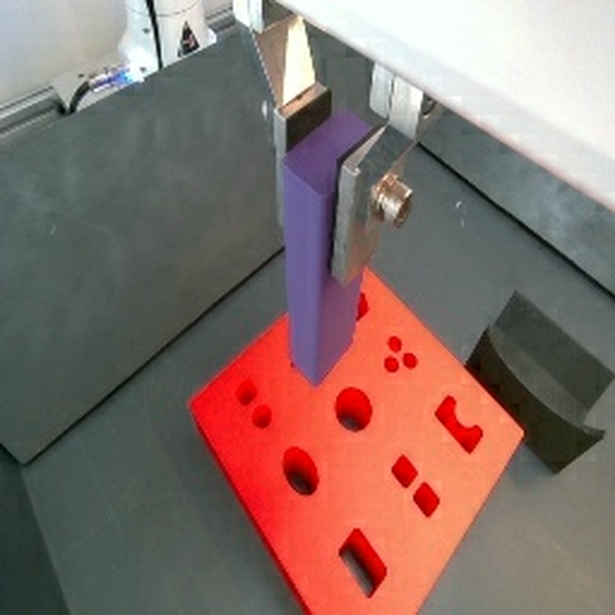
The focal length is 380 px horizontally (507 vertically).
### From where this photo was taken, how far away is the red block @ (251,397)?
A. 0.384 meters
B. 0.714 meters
A

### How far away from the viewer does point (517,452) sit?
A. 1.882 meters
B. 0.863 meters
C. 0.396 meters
C

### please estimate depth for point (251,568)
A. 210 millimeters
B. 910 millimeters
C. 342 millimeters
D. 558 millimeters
C

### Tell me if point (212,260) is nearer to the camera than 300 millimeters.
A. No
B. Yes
A

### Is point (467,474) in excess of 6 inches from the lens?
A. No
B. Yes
B

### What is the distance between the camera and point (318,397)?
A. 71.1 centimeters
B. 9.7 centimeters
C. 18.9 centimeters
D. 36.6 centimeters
D

